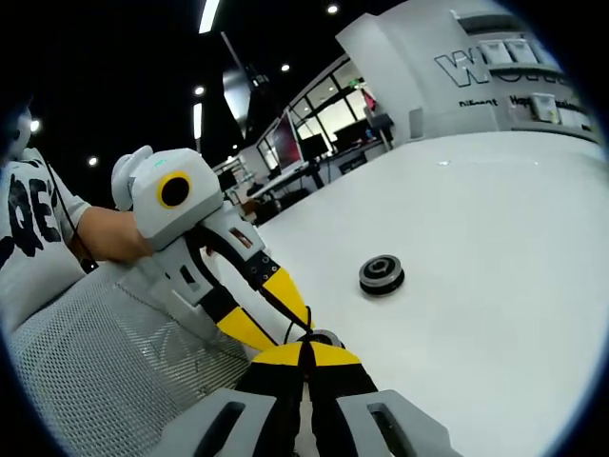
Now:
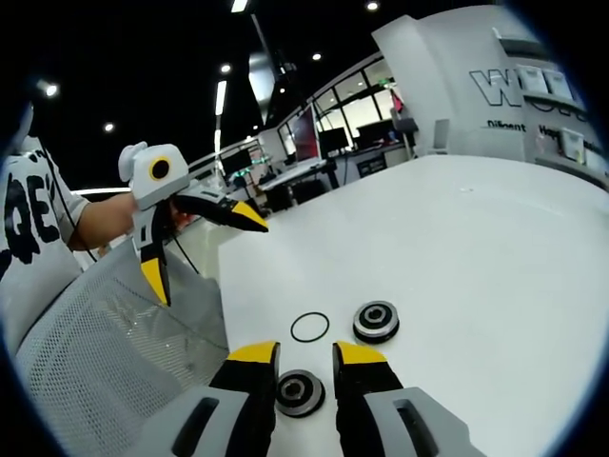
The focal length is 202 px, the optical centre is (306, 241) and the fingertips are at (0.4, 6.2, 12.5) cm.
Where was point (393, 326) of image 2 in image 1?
[398, 273]
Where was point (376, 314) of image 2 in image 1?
[379, 265]
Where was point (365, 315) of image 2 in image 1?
[369, 268]
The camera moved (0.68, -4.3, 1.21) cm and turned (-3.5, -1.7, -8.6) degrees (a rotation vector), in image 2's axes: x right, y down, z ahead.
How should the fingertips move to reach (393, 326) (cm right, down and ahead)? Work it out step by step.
Match in image 1: (398, 273)
Lens distortion: too large to triangulate
Depth by eye ≈ 15.3 cm
Right of the camera ≈ 7.5 cm
Down from the camera ≈ 7.3 cm
Offset = (right, down, depth) - fingertips = (7.5, 7.3, 15.3) - (0.4, 6.2, 12.5) = (7.1, 1.1, 2.8) cm
Between the fingers? no
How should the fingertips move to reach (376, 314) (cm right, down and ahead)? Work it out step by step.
Match in image 1: (379, 265)
Lens distortion: too large to triangulate
Depth by eye ≈ 16.9 cm
Right of the camera ≈ 6.4 cm
Down from the camera ≈ 6.7 cm
Offset = (right, down, depth) - fingertips = (6.4, 6.7, 16.9) - (0.4, 6.2, 12.5) = (6.0, 0.5, 4.4) cm
Between the fingers? no
